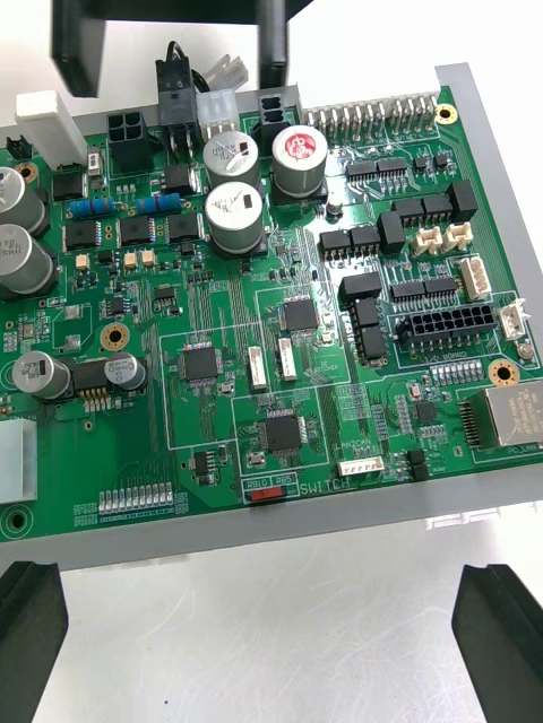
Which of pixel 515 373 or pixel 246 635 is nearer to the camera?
pixel 515 373

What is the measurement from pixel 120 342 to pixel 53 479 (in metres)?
0.04

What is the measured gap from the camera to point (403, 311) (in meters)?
0.14

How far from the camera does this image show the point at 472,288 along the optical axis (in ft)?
0.45

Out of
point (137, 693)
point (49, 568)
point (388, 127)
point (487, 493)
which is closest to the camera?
point (49, 568)

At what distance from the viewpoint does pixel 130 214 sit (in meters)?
0.15

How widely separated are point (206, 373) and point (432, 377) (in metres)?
0.07

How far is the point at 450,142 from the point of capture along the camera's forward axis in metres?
0.16

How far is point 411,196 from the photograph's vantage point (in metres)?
0.15

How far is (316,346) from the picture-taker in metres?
0.14

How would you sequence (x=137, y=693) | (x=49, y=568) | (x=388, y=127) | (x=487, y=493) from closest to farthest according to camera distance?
1. (x=49, y=568)
2. (x=487, y=493)
3. (x=388, y=127)
4. (x=137, y=693)

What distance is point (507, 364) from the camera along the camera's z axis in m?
0.14

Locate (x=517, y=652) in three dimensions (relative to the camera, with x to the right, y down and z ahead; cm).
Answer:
(4.5, 5.1, 7.8)

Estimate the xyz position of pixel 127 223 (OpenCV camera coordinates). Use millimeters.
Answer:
(-46, -47, 149)

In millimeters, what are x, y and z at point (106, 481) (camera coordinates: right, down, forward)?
(-46, 35, 130)

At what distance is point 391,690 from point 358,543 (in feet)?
0.26

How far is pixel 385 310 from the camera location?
141 mm

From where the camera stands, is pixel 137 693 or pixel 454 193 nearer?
pixel 454 193

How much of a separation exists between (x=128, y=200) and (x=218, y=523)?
112 mm

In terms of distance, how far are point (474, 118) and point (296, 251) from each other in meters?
0.09

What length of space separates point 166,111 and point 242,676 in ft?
0.94

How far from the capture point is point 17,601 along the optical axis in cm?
7.8

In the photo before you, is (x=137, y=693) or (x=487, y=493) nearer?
(x=487, y=493)
